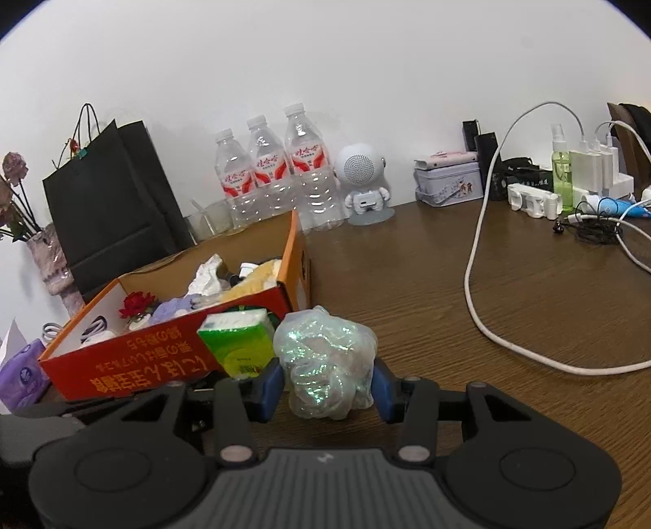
Behind the green tissue pack near (240, 346), at a greater camera distance, sits the brown bench near (509, 293), by 43 millimeters.
Relative to the camera, the white robot-shaped speaker near (362, 183) sits at a depth of 452 millimeters.
The distance from the camera to point (502, 162) is 405 millimeters.
Point (277, 237) lies at roughly 398 millimeters from the camera.
Point (490, 334) is at a depth of 186 millimeters.
Between point (101, 281) and point (168, 347), the more distant from the lens is point (101, 281).
